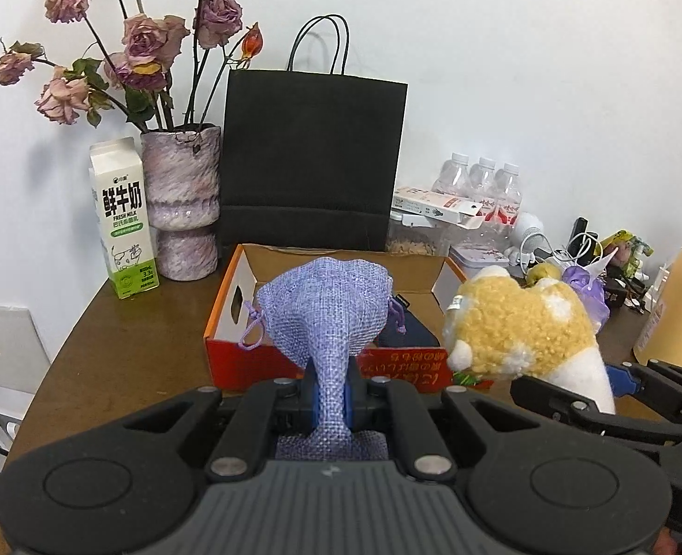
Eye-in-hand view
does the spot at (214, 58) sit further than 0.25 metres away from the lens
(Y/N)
Y
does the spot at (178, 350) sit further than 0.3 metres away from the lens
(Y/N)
Y
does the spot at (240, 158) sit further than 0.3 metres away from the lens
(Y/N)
Y
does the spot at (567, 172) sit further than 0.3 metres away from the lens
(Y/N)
Y
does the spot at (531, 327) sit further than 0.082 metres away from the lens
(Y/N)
Y
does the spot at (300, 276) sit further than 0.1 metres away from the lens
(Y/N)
Y
